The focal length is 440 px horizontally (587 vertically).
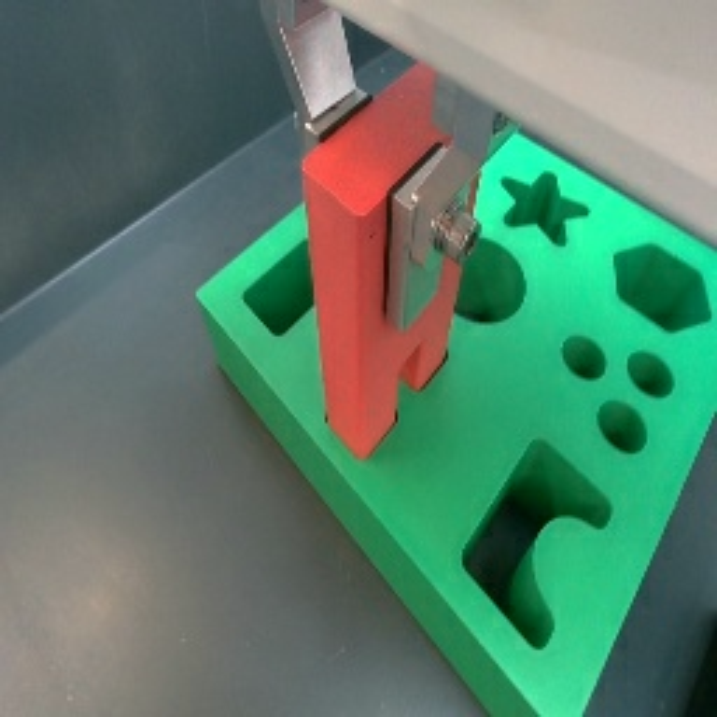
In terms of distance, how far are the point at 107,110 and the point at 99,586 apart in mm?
249

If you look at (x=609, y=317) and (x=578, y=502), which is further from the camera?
(x=609, y=317)

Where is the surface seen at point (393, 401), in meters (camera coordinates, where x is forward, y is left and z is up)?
(0.191, -0.019, -0.014)

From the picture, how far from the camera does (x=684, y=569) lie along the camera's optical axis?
0.220 metres

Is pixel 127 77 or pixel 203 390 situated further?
pixel 127 77

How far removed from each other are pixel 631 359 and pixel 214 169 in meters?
0.337

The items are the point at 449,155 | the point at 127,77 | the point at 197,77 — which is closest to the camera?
the point at 449,155

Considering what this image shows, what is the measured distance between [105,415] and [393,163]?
0.233 m

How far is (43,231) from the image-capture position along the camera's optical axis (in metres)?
0.312

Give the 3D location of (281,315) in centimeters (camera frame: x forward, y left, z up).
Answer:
(28.1, 4.4, 2.1)

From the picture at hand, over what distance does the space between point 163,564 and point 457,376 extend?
169 millimetres

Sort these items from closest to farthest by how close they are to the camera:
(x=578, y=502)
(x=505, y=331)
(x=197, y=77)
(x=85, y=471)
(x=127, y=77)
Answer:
(x=578, y=502) → (x=505, y=331) → (x=85, y=471) → (x=127, y=77) → (x=197, y=77)

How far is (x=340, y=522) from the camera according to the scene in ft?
0.776

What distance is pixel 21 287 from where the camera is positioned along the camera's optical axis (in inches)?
12.34

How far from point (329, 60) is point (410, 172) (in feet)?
0.113

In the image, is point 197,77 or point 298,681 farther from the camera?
point 197,77

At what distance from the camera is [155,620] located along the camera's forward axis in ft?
0.706

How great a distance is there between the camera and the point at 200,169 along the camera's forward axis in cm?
38.0

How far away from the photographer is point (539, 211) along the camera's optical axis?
30.6 cm

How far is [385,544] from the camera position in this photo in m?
0.195

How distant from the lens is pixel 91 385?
0.282m

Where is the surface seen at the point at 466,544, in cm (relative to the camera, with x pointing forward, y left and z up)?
(18.2, -4.8, -5.8)
